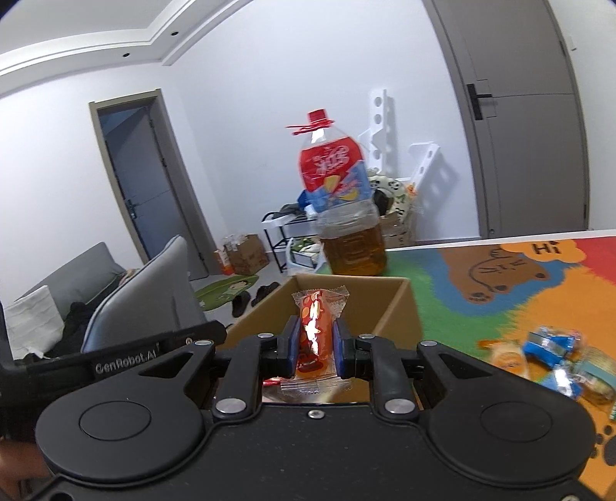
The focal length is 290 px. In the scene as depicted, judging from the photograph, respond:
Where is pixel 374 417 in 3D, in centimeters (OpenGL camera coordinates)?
(1.3, -3.5, -5.4)

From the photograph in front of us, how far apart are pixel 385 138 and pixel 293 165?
774mm

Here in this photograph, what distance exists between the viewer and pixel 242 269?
103.32 inches

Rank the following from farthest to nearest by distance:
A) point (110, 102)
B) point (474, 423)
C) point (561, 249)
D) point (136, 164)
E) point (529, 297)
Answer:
point (136, 164) > point (110, 102) > point (561, 249) > point (529, 297) > point (474, 423)

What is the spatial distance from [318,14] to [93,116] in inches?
75.43

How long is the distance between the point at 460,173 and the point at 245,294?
1.759m

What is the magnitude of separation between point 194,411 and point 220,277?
2.868 meters

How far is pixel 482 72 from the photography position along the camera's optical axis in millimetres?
1248

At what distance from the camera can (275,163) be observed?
221.7 cm

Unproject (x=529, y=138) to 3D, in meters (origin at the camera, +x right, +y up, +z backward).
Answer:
(1.305, 0.714, -1.296)

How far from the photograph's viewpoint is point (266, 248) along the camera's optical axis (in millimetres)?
2697

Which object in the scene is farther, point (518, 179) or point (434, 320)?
point (518, 179)

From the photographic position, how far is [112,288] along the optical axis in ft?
5.146

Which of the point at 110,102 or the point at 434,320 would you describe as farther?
the point at 110,102

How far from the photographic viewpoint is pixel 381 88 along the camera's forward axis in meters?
1.560

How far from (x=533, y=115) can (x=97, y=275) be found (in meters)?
3.007

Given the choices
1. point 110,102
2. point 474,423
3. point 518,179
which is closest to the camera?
point 474,423

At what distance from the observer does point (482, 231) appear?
1.727 m

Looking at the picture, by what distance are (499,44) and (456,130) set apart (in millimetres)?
680

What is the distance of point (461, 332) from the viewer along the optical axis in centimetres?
30.6

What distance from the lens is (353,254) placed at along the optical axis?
1.578 feet

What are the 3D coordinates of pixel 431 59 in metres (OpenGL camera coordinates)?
(0.702, 1.191, -1.361)

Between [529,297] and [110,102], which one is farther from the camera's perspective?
[110,102]
